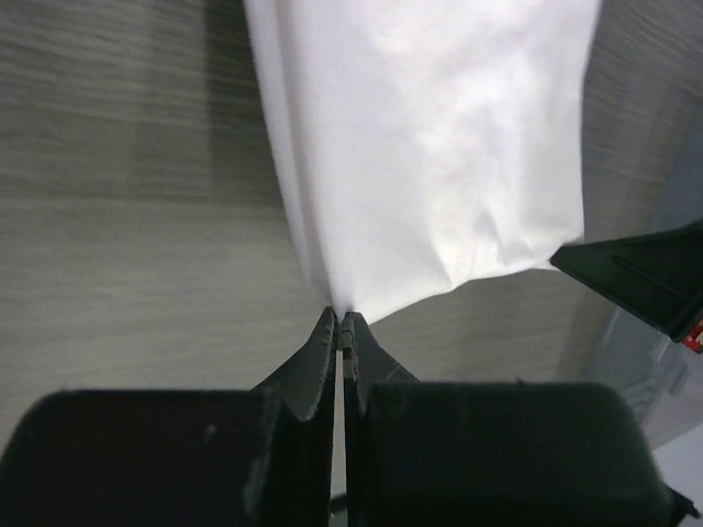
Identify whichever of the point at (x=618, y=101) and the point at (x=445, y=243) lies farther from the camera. point at (x=618, y=101)
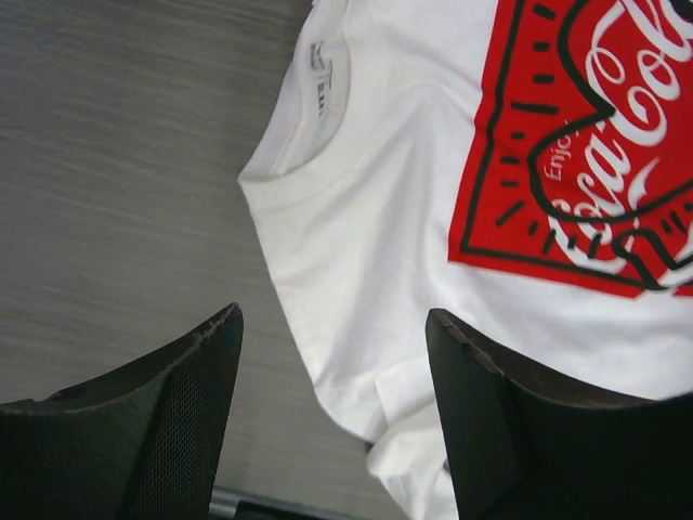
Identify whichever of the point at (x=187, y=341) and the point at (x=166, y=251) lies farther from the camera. point at (x=166, y=251)
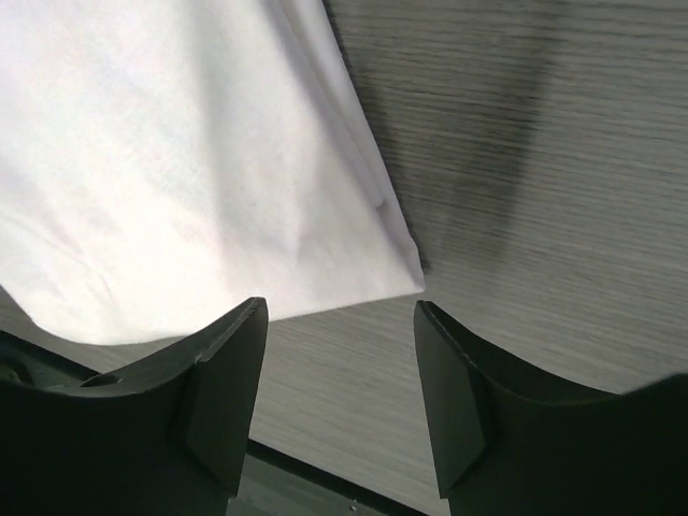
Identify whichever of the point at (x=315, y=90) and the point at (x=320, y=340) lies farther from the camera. point at (x=320, y=340)
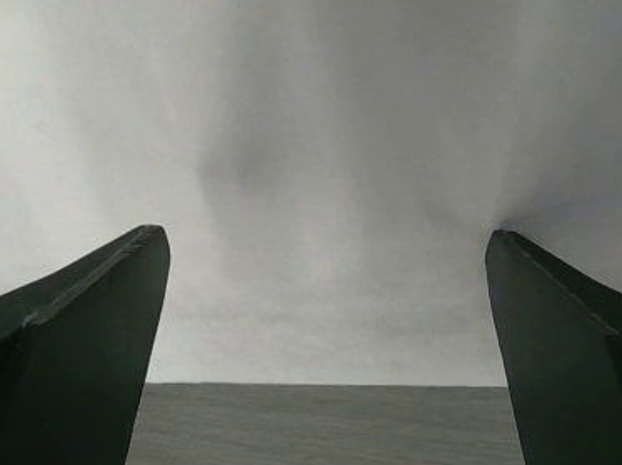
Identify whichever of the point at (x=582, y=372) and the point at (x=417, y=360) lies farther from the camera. point at (x=417, y=360)
